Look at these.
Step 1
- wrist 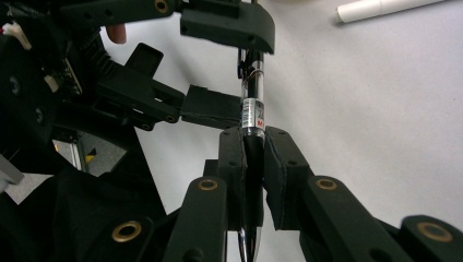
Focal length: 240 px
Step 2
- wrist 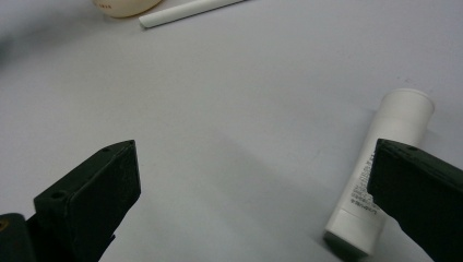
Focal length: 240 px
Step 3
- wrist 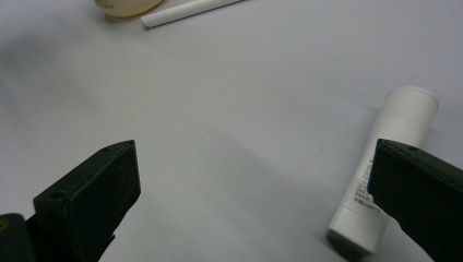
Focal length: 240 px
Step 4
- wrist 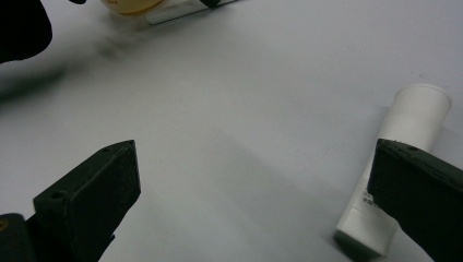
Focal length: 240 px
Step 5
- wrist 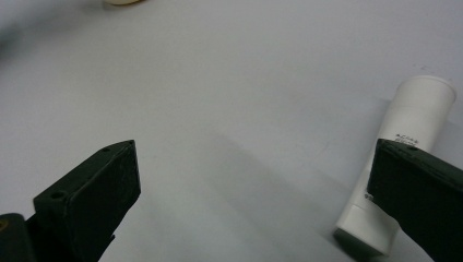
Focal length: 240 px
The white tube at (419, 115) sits 108 millimetres from the camera.
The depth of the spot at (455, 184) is 57 millimetres.
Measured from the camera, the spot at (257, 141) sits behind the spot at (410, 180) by 77 millimetres.
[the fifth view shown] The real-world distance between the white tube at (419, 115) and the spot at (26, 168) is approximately 250 millimetres.
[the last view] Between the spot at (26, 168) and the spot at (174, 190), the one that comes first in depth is the spot at (174, 190).
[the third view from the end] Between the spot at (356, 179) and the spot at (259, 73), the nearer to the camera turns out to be the spot at (356, 179).
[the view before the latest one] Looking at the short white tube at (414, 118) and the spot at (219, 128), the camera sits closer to the short white tube at (414, 118).
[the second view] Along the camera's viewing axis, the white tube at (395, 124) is 117 millimetres out.
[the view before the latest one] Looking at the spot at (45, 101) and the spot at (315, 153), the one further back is the spot at (45, 101).
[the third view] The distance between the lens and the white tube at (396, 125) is 116 millimetres.
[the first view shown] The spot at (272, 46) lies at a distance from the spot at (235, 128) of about 34 millimetres.
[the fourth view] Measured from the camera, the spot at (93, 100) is 213 millimetres away.
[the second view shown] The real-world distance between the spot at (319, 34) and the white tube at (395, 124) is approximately 112 millimetres.
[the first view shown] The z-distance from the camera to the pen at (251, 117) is 92 millimetres.
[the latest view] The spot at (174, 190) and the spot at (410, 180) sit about 114 millimetres from each other.
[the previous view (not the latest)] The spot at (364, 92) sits 153 millimetres from the camera.
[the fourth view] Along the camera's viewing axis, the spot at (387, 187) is 78 millimetres out.
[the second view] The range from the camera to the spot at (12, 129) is 216 millimetres.
